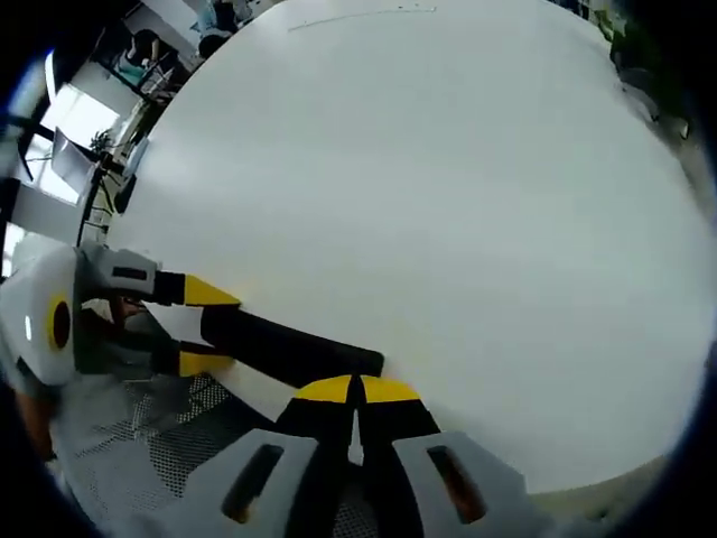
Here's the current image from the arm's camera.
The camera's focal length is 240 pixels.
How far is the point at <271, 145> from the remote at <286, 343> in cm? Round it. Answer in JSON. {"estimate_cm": 18}
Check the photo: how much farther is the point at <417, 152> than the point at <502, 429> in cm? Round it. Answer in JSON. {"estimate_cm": 5}
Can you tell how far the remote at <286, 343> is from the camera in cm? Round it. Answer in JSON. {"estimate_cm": 13}
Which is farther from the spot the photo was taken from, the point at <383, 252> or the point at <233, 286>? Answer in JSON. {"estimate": "point at <233, 286>"}
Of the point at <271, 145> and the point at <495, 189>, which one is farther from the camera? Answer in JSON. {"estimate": "point at <271, 145>"}
